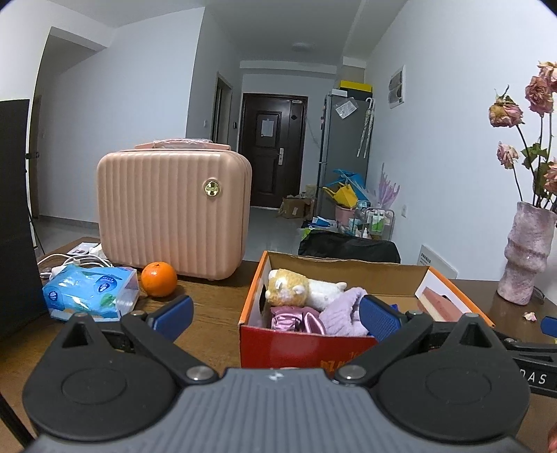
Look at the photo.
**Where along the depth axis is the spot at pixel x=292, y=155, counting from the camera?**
4.52 metres

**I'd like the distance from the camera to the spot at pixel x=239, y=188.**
0.42 metres

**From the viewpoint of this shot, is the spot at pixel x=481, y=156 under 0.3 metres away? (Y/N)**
N

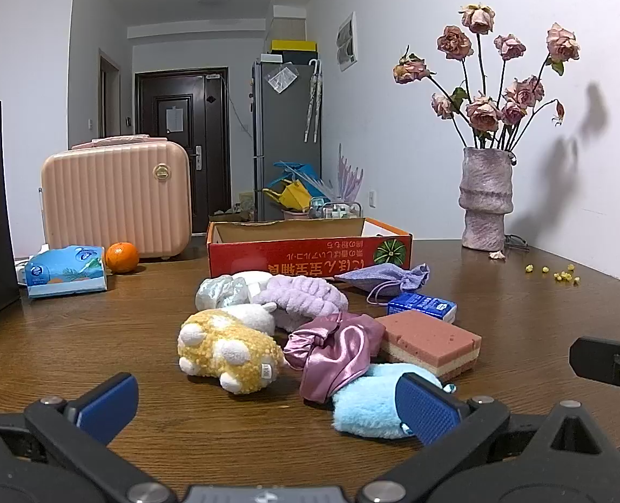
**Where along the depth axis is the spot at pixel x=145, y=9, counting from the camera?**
3.55 metres

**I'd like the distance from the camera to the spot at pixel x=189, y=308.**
0.52 metres

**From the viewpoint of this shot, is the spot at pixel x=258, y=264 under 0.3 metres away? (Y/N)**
N

